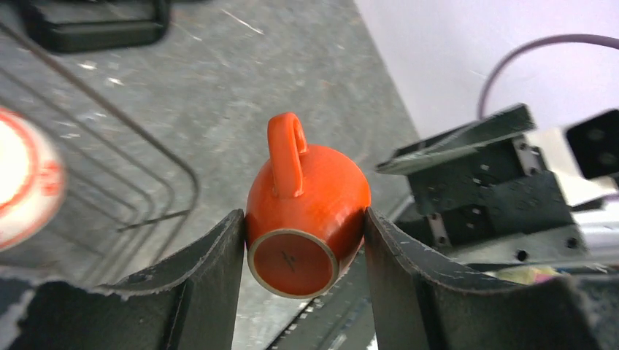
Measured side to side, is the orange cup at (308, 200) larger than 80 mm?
nope

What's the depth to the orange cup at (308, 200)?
about 12.9 cm

